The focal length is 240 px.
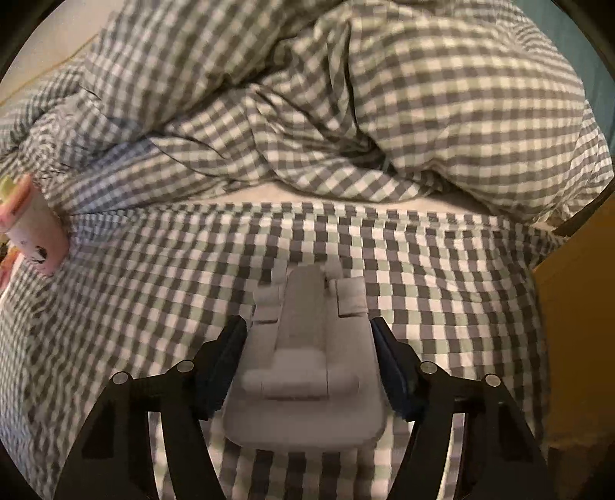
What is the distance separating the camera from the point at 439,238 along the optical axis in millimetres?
178

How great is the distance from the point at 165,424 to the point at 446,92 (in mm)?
225

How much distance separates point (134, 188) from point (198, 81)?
5.60 inches

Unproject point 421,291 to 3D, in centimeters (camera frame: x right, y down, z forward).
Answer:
(8.1, 2.4, 15.4)

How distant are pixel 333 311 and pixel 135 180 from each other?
0.25 m

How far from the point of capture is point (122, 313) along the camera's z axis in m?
0.15

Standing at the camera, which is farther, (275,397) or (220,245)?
(220,245)

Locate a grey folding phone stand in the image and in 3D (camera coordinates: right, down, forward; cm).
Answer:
(307, 369), at (0.0, 4.0, 7.9)

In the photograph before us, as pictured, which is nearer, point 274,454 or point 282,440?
point 282,440

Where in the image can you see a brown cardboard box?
(576,327)

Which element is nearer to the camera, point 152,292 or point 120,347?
point 120,347

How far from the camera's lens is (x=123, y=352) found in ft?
0.43

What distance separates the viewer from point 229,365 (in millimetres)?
87

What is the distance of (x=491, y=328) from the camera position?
0.13 metres

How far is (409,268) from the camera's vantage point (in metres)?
0.17

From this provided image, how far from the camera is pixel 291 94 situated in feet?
0.56

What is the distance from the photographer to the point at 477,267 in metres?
0.16

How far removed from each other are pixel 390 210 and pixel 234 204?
14.3cm

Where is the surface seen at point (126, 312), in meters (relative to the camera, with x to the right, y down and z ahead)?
(-0.151, 0.045, 0.151)
